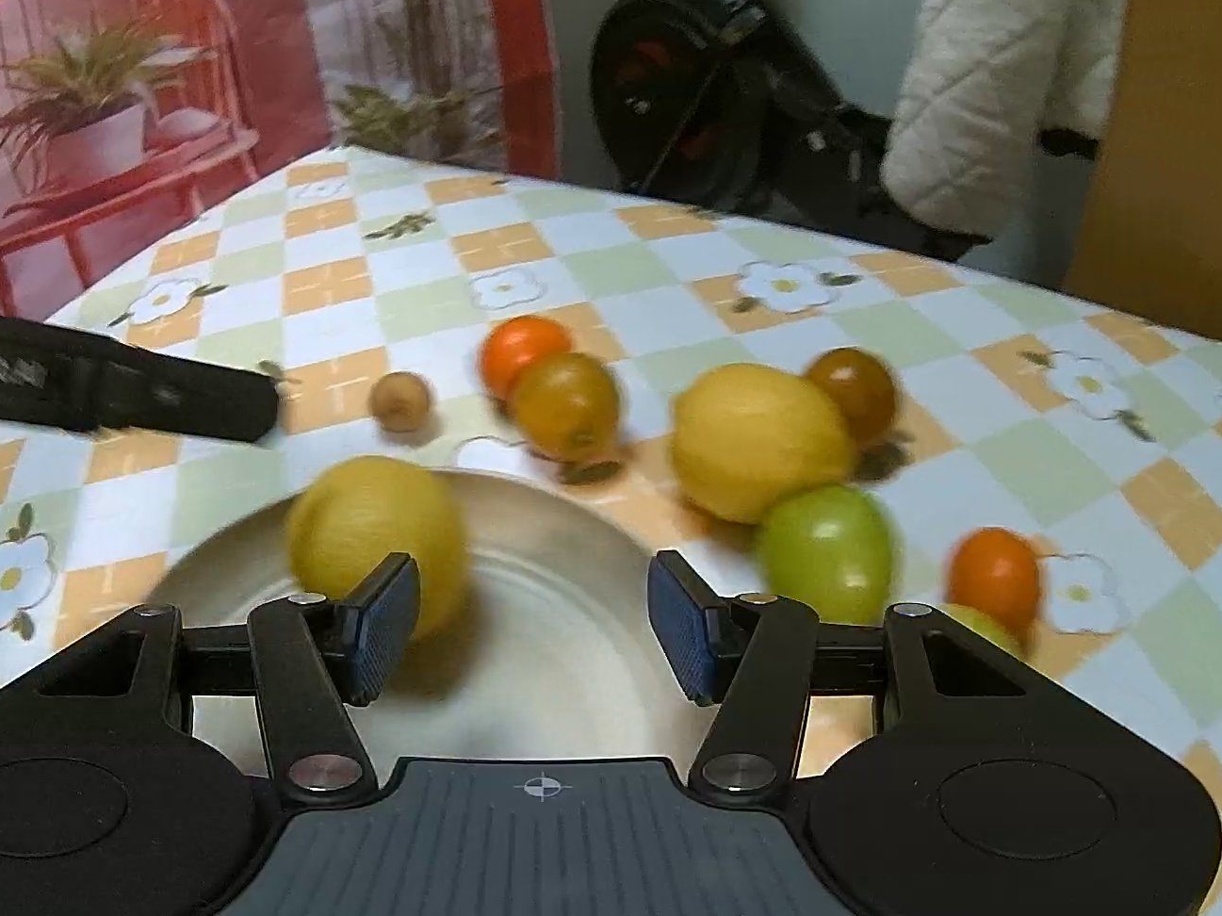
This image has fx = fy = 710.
Q: Do you know how wide the small tan fruit at (401,395) is?
A: 12.9 centimetres
B: 2.8 centimetres
C: 6.0 centimetres
A: B
Q: Say the depth of the exercise bike.
A: 112.5 centimetres
B: 293.2 centimetres
C: 473.2 centimetres
D: 181.7 centimetres
A: A
Q: Find the distance between the plate and the camera.
A: 41.9 centimetres
B: 5.1 centimetres
C: 20.8 centimetres
D: 10.3 centimetres
A: C
